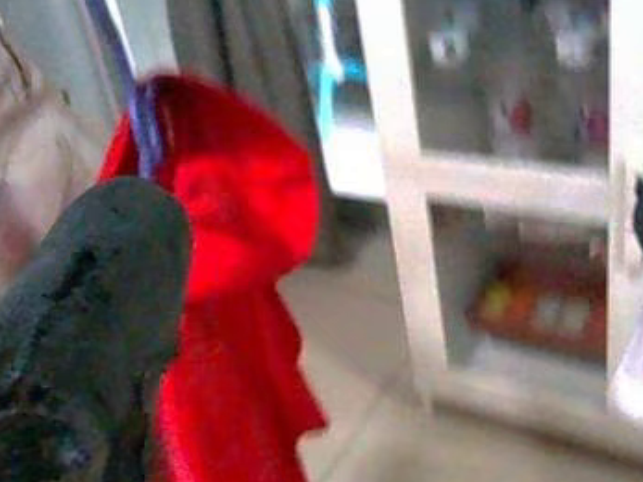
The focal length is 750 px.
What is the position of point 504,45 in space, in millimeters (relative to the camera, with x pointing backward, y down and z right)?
(-879, -235, 220)

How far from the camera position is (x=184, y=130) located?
0.321 metres

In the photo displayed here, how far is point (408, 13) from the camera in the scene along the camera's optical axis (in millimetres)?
860

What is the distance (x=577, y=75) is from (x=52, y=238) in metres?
0.857

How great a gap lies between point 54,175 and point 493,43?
2.007ft

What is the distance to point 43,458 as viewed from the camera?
0.066m

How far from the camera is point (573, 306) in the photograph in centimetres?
112.0

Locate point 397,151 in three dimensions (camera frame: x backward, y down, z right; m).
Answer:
(-0.968, -0.117, 0.098)

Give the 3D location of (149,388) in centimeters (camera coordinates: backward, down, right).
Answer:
(-8.4, 1.5, -1.8)

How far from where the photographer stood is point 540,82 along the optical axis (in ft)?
2.915

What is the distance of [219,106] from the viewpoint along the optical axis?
1.062ft

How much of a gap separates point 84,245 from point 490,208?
977mm

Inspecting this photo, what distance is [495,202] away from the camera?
96.3 cm

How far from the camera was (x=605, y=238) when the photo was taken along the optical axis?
0.912 metres

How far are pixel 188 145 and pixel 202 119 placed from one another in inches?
0.50

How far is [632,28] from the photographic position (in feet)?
2.379

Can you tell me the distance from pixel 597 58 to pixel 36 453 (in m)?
0.852

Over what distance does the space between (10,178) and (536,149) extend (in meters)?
0.693
